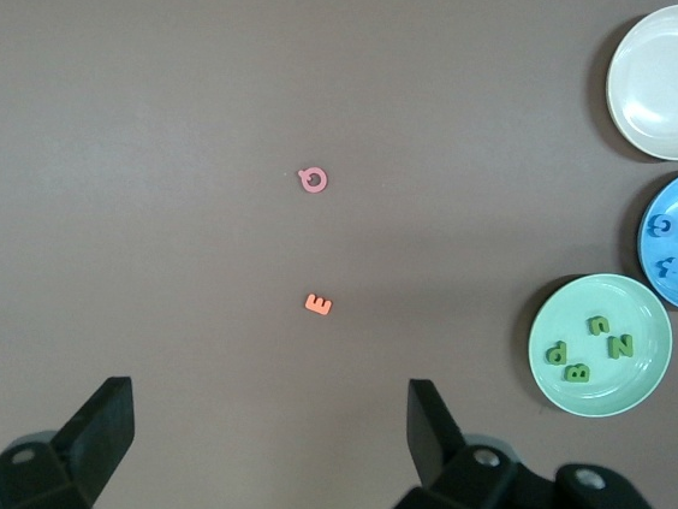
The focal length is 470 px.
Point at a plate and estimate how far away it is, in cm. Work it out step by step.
Location: (620, 380)
Opposite edges: (600, 274), (600, 416)
Apparent size = 416 - 274 = 142 px
Actual size: about 19.9 cm
Depth = focal length * actual size / apparent size = 470 * 19.9 / 142 = 65.9 cm
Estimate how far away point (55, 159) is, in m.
0.61
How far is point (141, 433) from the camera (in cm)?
64.1
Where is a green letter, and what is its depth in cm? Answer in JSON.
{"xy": [555, 355], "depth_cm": 64.1}
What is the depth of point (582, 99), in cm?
62.5
